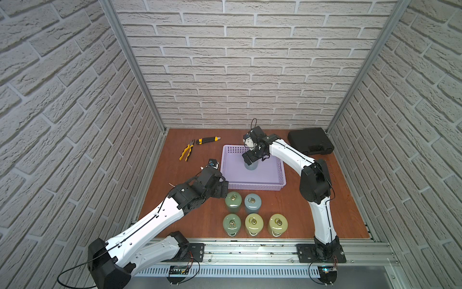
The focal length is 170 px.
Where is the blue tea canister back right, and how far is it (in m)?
(252, 201), 0.809 m
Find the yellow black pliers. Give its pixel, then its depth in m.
(189, 147), 1.106 m
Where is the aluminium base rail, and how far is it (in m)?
(232, 258), 0.747 m
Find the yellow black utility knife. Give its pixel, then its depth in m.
(198, 141), 1.139 m
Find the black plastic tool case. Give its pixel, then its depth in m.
(314, 141), 1.100 m
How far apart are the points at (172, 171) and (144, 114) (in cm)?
37.1
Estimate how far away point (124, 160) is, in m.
0.849
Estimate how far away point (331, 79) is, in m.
0.982
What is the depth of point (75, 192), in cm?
59.2
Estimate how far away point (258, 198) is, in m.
0.827
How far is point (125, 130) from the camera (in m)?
0.845
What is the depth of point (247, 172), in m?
1.019
